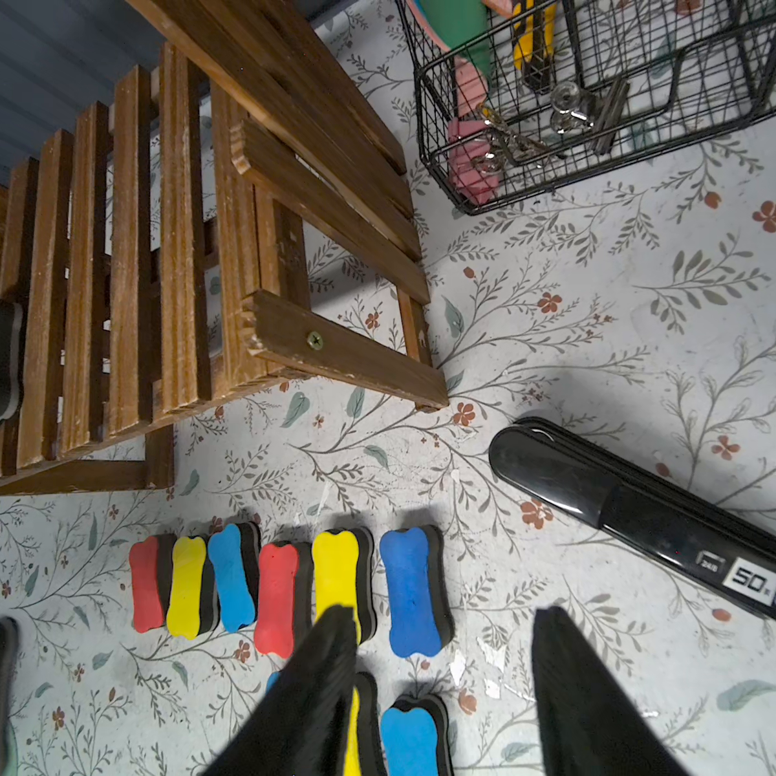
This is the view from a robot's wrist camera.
* **the blue eraser at (421, 632) vertical alignment error from the gripper's centerline, hand camera:** 15.9 cm down
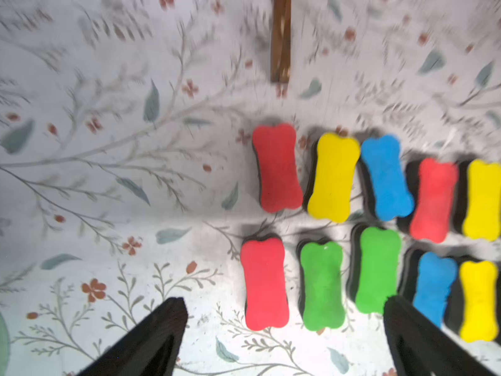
* **the red eraser at (274, 140) vertical alignment error from the gripper's centerline, hand camera:** 4.2 cm up
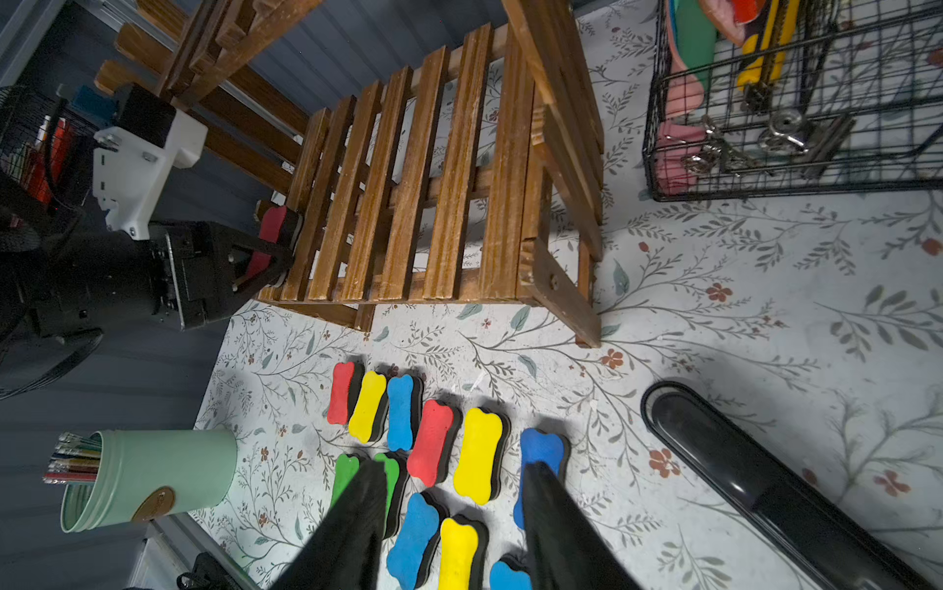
* **the blue eraser at (410, 554) vertical alignment error from the gripper's centerline, hand camera:** 24.9 cm down
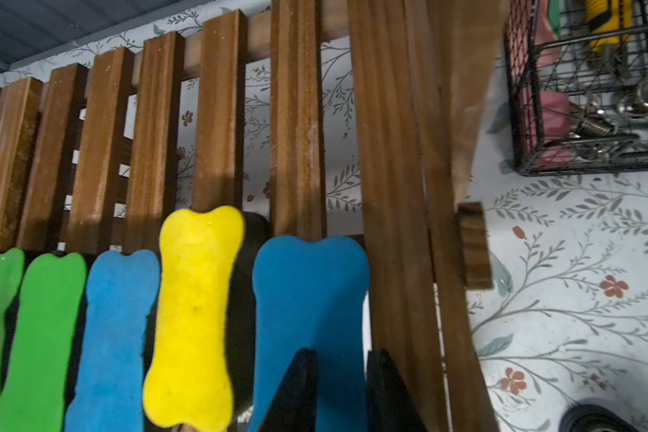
* **the yellow eraser at (186, 381) vertical alignment error from the gripper's centerline, hand camera:** 1.7 cm down
